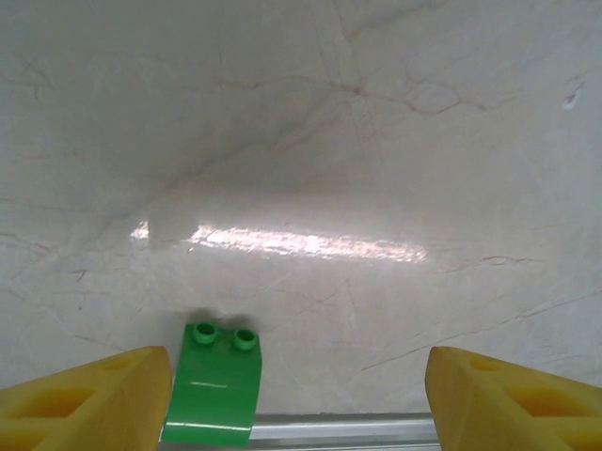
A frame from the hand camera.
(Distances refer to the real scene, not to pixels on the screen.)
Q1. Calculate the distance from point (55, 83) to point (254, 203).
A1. 0.073 m

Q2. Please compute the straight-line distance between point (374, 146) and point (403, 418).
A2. 0.145 m

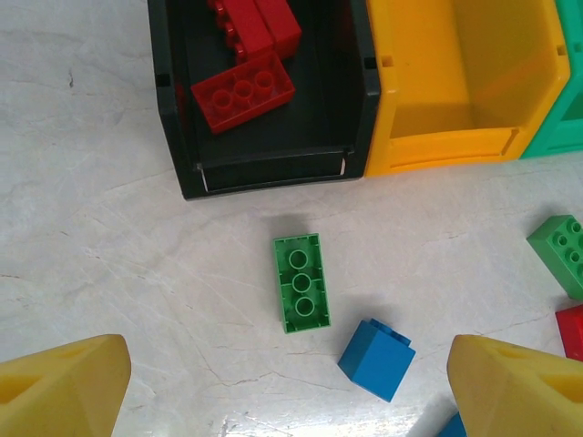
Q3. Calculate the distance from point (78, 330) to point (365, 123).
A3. 0.232 m

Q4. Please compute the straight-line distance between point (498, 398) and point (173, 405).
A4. 0.231 m

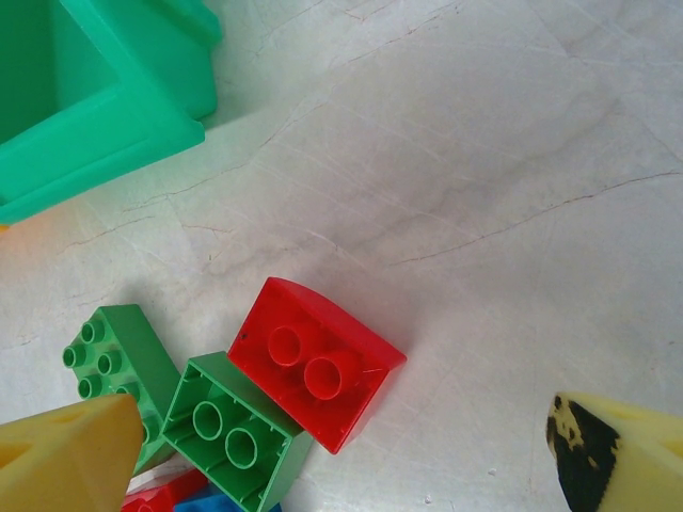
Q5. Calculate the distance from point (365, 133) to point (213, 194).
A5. 0.070 m

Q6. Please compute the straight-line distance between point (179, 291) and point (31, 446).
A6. 0.115 m

